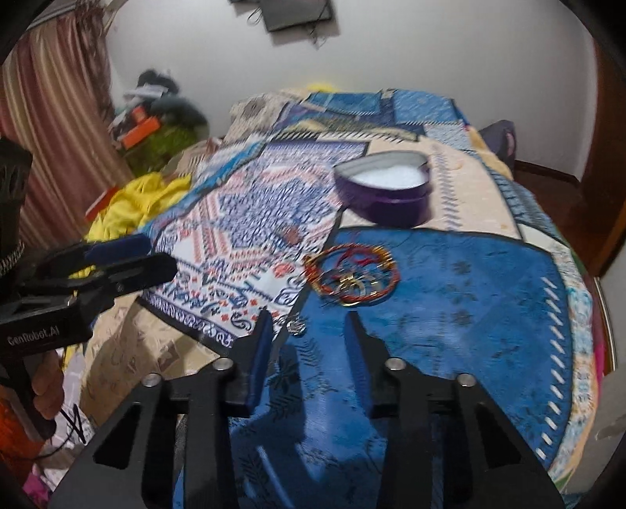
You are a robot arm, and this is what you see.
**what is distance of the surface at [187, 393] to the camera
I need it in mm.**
approximately 63 mm

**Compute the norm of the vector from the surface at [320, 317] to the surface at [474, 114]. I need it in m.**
approximately 1.645 m

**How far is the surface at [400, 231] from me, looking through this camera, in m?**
approximately 0.183 m

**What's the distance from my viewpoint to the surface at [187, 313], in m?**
approximately 0.157 m

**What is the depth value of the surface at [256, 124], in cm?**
approximately 60.3 cm

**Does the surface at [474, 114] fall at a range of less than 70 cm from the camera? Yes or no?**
no

